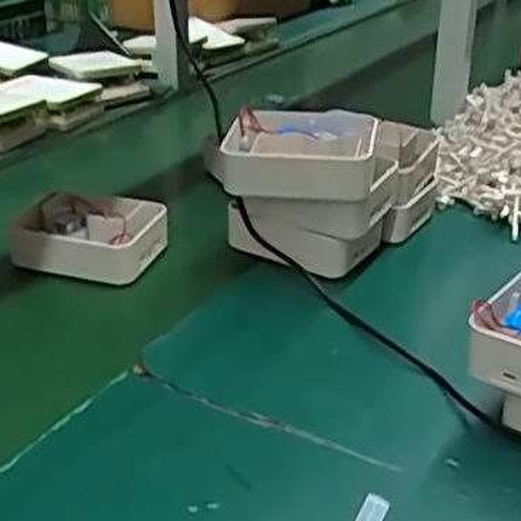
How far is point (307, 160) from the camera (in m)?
0.708
